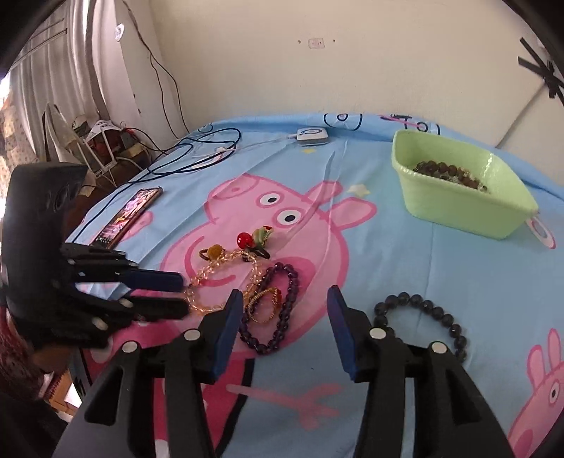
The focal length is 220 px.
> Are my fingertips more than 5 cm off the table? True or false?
false
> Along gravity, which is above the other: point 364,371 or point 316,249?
point 364,371
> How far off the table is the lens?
13.6 cm
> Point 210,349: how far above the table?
6.1 cm
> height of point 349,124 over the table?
2.5 cm
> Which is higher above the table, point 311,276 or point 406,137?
point 406,137
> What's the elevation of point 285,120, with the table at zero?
2.8 cm
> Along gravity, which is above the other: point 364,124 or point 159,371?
point 159,371
